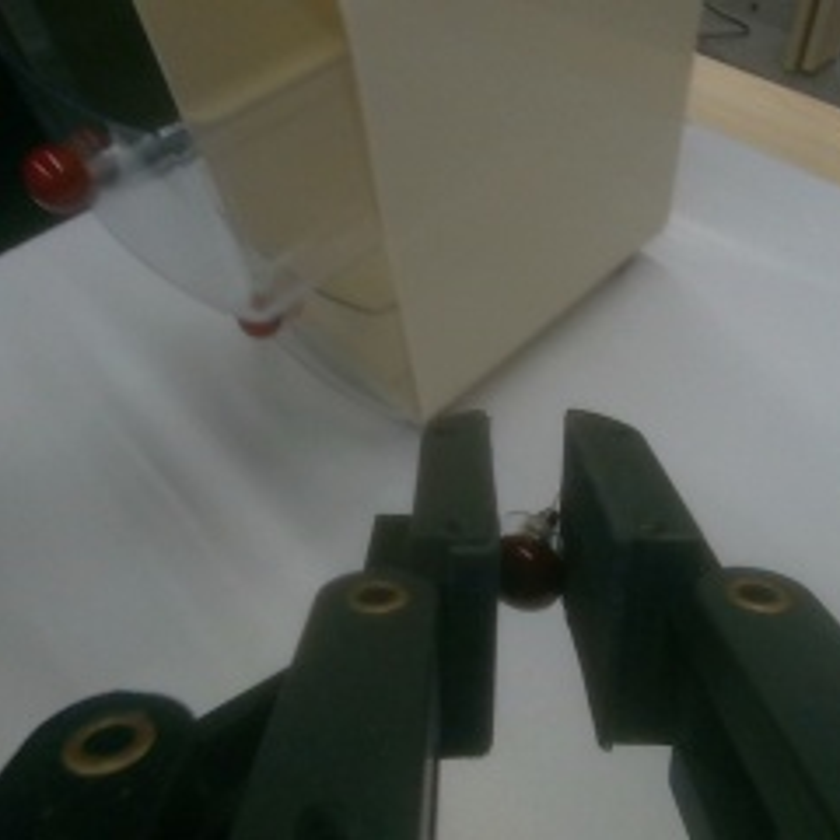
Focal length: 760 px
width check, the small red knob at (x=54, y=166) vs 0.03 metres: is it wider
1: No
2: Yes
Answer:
1
